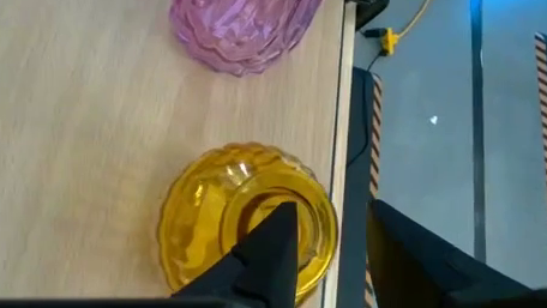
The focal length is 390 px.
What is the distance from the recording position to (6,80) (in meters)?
0.172

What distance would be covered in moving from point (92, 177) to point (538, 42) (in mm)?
2541

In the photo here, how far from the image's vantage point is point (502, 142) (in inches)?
70.11

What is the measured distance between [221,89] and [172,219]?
0.078 meters

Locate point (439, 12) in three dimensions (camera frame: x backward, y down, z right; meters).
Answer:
(-1.758, -0.661, 0.776)

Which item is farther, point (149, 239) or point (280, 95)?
point (280, 95)

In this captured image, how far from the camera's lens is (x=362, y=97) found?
1.470 metres

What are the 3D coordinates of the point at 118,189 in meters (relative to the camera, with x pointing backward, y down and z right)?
(-0.183, 0.016, -0.071)

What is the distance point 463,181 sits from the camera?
162.9 centimetres

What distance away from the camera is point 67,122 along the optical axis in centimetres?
17.9

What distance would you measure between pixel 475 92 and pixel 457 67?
0.151 metres

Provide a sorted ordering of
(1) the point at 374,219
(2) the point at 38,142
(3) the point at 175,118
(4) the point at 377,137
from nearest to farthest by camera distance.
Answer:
(1) the point at 374,219 → (2) the point at 38,142 → (3) the point at 175,118 → (4) the point at 377,137

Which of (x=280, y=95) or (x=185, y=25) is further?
(x=280, y=95)

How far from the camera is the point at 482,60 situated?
183.0cm

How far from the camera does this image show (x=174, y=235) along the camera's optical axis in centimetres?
16.2

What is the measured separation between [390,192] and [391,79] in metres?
0.461

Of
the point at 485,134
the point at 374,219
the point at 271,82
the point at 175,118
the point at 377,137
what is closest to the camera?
the point at 374,219

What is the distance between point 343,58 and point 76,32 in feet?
0.511

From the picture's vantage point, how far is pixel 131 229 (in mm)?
182

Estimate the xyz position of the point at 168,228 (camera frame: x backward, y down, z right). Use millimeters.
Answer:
(-166, 31, -44)

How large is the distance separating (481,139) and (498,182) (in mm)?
213

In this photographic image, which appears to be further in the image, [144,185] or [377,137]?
[377,137]

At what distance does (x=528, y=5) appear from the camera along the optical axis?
2106mm
